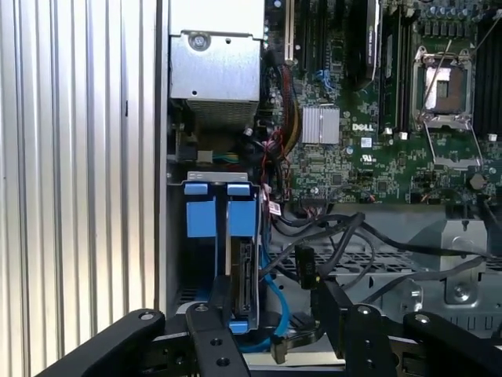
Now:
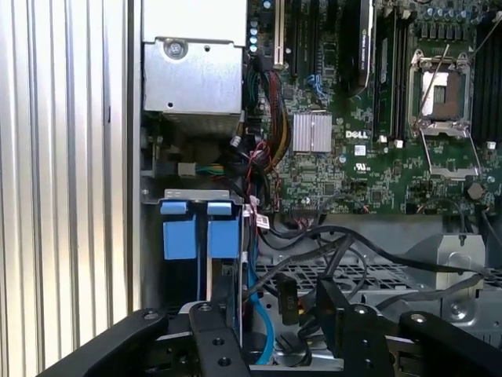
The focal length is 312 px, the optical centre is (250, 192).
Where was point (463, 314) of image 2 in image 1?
[467, 296]
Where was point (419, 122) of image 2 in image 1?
[422, 116]
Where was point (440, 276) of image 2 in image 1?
[444, 259]
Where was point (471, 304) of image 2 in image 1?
[473, 287]
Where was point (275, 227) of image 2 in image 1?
[285, 215]
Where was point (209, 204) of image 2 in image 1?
[229, 185]
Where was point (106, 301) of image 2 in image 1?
[123, 287]
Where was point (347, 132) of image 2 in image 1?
[354, 125]
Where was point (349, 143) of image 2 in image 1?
[356, 135]
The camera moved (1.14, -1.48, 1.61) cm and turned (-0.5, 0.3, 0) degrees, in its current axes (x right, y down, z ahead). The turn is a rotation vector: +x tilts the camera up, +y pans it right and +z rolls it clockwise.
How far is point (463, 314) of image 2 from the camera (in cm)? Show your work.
Same point in image 1: (467, 296)
Lens distortion: small
With the camera's turn undone = (467, 296) rotated by (0.5, -0.3, 0) degrees = (464, 293)
Disparity in y = 293 − 314 = -21 px
Pixels from centre = 293 − 192 = 101 px
Depth = (focal length × move down − pixels from centre × move ahead) ÷ disparity = (312 × (-1.48) − 101 × 1.61) ÷ (-21) = (-461.76 − 162.61) ÷ (-21) = -624.37 ÷ (-21) = 29.7 cm
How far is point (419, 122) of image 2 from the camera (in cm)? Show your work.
Same point in image 1: (422, 116)
Lens distortion: small
With the camera's turn undone = (422, 116) rotated by (0.5, -0.3, 0) degrees = (420, 113)
Disparity in y = 113 − 122 = -9 px, too small to triangulate
Estimated depth ≈ 36.1 cm
